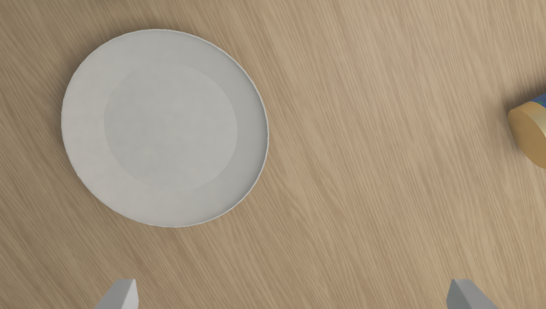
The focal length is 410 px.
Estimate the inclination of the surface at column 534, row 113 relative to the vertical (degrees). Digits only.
25
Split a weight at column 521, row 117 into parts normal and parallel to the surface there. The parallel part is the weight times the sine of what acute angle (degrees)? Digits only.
90
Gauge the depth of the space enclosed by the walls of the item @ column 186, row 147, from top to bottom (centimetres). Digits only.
2.1
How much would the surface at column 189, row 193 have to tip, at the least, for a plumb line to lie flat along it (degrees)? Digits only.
66
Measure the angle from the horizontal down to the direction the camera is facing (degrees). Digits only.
71
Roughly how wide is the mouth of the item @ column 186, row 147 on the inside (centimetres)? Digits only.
18.8
